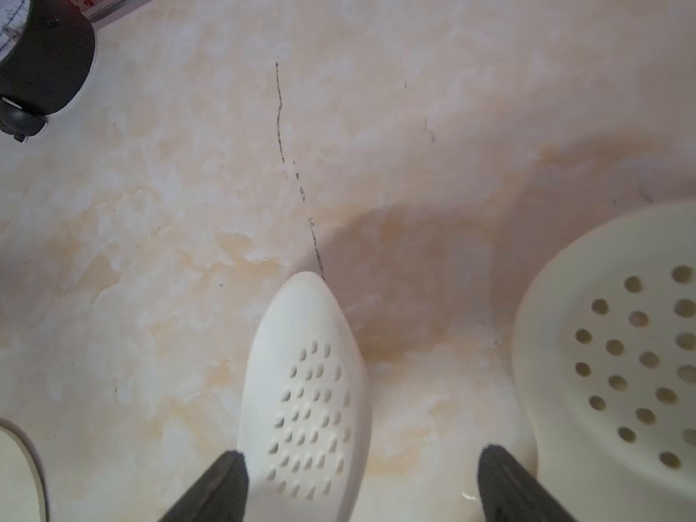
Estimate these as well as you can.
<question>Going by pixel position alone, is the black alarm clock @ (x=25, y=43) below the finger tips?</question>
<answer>no</answer>
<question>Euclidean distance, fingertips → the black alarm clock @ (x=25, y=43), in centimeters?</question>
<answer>~34.8 cm</answer>
